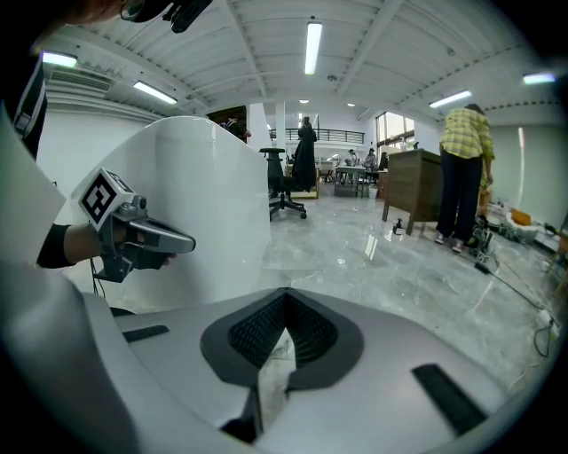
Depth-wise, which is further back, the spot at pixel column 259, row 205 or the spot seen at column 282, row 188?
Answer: spot seen at column 282, row 188
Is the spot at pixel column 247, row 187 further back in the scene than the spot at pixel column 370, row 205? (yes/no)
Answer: no
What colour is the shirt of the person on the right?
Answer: Yellow, with a checked pattern
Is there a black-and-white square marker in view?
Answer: Yes, there is one on the device held at the left.
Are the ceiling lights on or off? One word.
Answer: On
